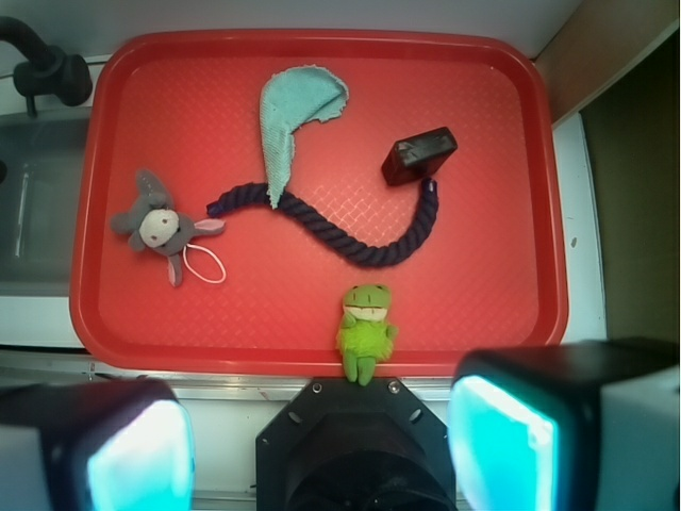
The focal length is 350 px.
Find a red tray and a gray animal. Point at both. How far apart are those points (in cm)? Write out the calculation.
Red tray: at (483, 284), depth ≈ 29.4 cm
Gray animal: at (152, 223), depth ≈ 25.8 cm
Gap in the image plane ≈ 26.7 cm
Depth gap = 29.4 - 25.8 = 3.6 cm
Total distance = √(gap in the image plane² + depth gap²) = √(26.7² + 3.6²) = 26.9 cm
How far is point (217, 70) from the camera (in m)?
0.313
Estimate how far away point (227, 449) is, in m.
0.280
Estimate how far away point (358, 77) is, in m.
0.313
